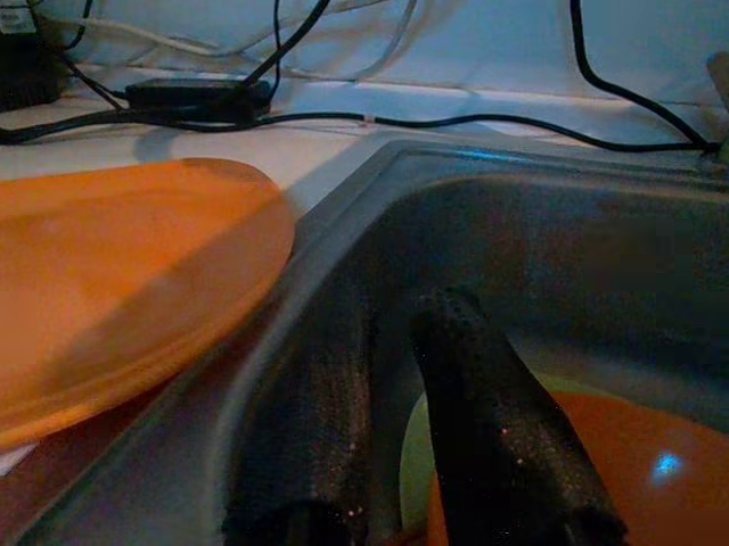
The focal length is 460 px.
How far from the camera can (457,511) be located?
6.5 cm

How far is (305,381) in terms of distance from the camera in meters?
0.066

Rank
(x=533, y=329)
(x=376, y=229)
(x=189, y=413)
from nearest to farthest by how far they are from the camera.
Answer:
(x=189, y=413) → (x=376, y=229) → (x=533, y=329)

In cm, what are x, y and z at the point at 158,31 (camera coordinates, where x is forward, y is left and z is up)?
(47.8, 21.7, 24.8)

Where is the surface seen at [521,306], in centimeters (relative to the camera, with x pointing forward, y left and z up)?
(37.2, -12.8, -3.3)

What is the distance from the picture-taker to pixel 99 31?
0.499 m

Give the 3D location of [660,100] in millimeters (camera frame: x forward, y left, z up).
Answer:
(369, -242, 135)

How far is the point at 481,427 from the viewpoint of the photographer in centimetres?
6.3

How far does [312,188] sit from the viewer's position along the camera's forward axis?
0.998 ft

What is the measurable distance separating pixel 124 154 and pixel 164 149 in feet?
0.099

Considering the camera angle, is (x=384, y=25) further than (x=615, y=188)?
Yes

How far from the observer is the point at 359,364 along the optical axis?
0.232 feet

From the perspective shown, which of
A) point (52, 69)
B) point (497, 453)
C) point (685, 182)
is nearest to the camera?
point (497, 453)

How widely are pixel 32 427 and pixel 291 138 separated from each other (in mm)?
329

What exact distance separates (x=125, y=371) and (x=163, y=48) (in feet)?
1.566

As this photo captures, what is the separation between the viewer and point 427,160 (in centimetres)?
35.4

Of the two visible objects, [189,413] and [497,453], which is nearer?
[497,453]

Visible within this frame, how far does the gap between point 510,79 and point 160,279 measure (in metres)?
0.357

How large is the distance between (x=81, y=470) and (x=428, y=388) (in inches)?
3.79

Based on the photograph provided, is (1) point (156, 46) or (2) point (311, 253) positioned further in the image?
(1) point (156, 46)

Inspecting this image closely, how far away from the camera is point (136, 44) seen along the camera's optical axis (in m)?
0.492

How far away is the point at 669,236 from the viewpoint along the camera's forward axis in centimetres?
32.3

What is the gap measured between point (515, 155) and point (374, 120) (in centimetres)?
14.0
